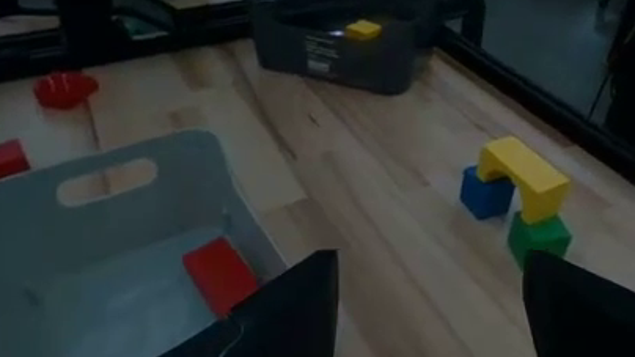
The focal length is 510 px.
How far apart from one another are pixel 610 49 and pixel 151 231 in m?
2.655

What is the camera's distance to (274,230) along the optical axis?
385 mm

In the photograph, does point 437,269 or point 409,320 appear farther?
point 437,269

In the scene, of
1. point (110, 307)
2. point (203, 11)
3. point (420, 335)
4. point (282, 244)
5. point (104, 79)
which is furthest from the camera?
point (203, 11)

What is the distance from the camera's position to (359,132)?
1.574 feet

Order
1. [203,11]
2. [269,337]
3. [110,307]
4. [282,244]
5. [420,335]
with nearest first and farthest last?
[269,337] < [420,335] < [110,307] < [282,244] < [203,11]

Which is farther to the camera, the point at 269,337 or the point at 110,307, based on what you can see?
the point at 110,307

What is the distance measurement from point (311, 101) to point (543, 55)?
7.844ft

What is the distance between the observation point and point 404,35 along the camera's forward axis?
49.1 centimetres

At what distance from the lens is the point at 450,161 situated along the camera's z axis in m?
0.442

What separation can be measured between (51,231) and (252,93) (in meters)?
0.259

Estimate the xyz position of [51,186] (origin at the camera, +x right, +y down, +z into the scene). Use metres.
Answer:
(-0.154, 0.005, 0.321)

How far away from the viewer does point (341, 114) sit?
1.658 ft

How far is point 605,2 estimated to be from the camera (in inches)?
118.87

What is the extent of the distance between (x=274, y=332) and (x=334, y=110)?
451 millimetres

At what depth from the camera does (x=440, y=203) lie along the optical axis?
398mm

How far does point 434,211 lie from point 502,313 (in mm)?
102

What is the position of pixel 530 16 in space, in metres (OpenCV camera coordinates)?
(1.271, -0.969, 2.914)

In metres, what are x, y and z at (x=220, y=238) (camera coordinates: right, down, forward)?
(-0.063, 0.040, 0.352)

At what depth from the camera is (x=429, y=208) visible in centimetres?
39.6

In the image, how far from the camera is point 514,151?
13.80 inches

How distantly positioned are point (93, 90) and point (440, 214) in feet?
1.239

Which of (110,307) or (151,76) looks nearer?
(110,307)
